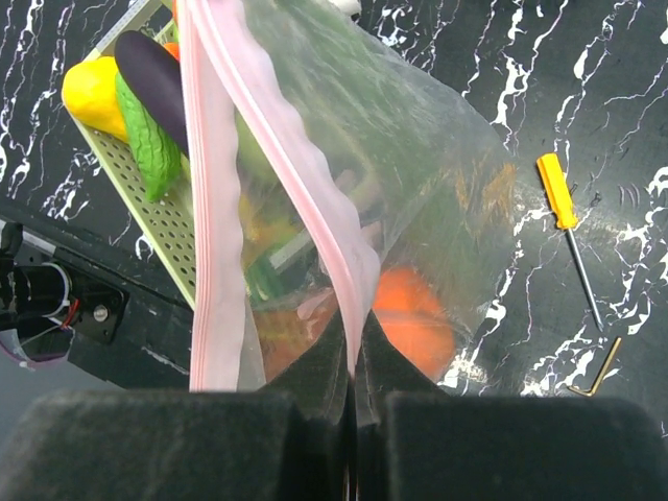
**Which is nearer to the camera, would you say: the spot at pixel (42, 457) or the spot at pixel (594, 240)?**
the spot at pixel (42, 457)

**So how far away from us is the spot at pixel (25, 54) in this picture?**
about 60.8 cm

**What's the range from the camera to the spot at pixel (98, 213)?**
about 56.5 cm

**Which is farther from the spot the photo was taken from, the spot at pixel (635, 71) or the spot at pixel (47, 325)?**
the spot at pixel (47, 325)

**Along the viewing direction, how far away is the spot at pixel (520, 149)?**
about 41.2 cm

